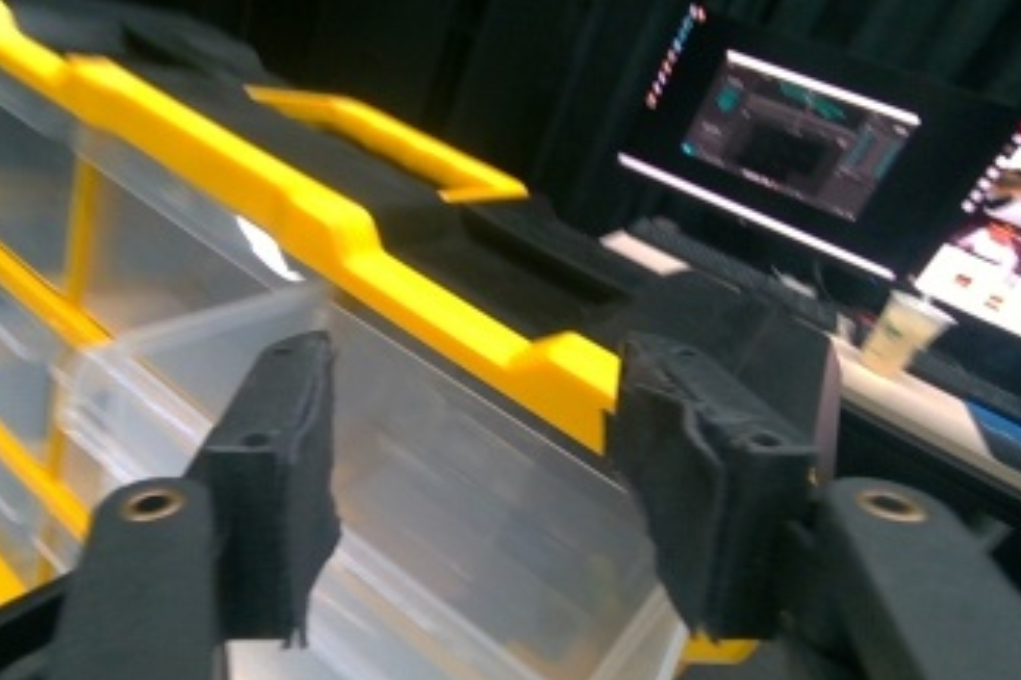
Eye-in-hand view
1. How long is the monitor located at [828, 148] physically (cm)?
about 63 cm
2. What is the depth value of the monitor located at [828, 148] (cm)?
about 134 cm
